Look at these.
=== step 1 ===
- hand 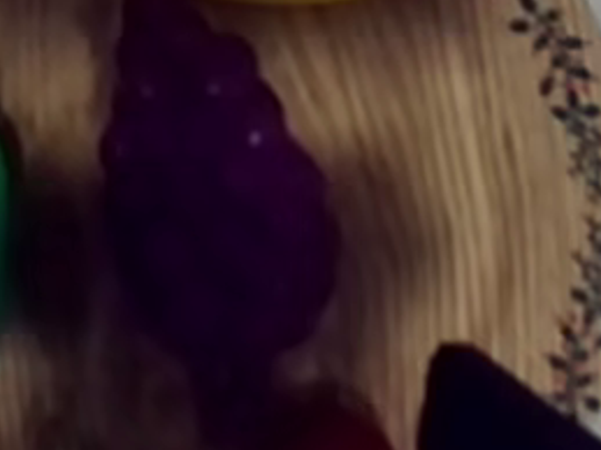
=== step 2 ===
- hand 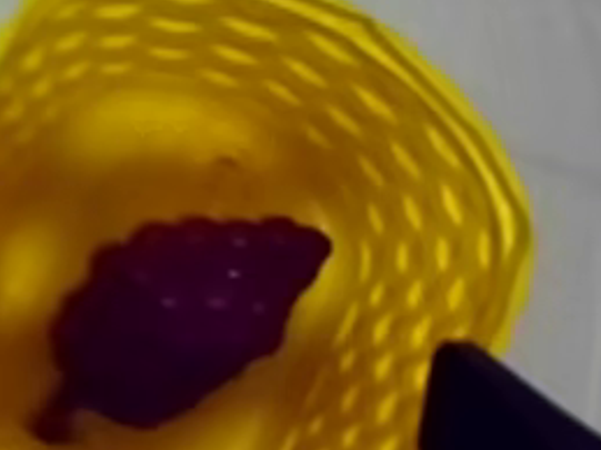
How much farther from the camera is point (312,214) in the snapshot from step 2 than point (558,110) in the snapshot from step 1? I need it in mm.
53

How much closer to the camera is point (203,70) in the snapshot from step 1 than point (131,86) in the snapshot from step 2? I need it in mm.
84

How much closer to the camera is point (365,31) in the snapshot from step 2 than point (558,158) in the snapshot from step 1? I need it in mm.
42

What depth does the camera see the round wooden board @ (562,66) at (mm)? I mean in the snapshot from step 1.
297

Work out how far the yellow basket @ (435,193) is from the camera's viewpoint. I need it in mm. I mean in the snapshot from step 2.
299

